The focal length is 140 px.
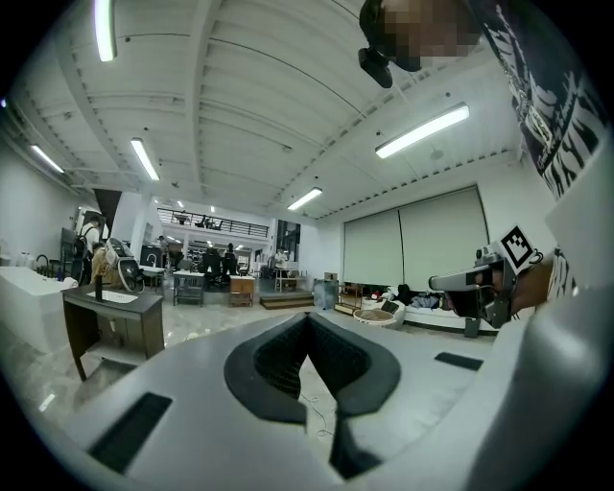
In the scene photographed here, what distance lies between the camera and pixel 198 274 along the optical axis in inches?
119.25

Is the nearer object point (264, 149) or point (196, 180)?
point (264, 149)

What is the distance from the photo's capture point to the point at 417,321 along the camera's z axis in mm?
2202

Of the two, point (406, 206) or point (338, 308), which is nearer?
point (406, 206)

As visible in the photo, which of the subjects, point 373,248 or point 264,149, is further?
point 373,248

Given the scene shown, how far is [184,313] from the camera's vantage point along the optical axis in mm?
2285

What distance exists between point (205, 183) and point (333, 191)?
3.07m

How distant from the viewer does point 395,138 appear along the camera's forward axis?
127.0 centimetres

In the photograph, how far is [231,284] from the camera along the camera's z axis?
3.31 metres

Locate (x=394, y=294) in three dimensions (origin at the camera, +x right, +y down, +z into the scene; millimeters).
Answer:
(1906, 1107, 2696)

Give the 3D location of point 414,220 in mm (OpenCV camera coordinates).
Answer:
(2453, -516, 2763)

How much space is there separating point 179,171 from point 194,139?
4.692 feet

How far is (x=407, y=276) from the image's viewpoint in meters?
2.79

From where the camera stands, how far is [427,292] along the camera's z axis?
2.35 m

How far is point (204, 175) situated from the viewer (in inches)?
101.15

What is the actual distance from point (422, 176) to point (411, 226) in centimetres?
110.7

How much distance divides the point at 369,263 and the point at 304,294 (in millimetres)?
2211
